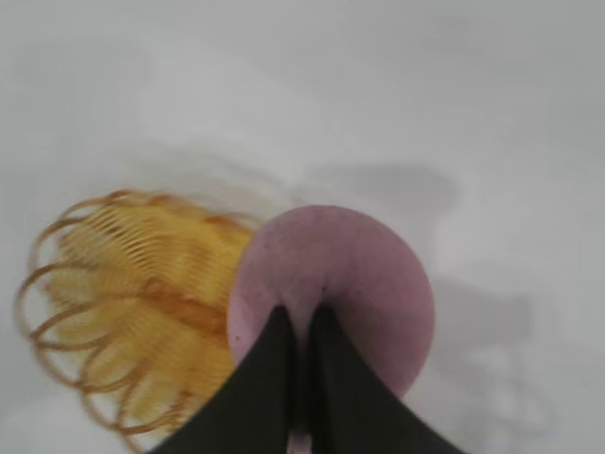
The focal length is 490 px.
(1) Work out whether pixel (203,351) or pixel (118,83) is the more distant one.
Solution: Farther: pixel (118,83)
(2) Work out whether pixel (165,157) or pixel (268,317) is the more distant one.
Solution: Farther: pixel (165,157)
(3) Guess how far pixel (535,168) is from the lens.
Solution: Looks like 26.3 cm.
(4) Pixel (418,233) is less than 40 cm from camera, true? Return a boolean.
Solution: True
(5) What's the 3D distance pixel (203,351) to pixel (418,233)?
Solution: Best guess: 13.1 cm.
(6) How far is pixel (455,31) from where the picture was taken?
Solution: 27.3 cm.
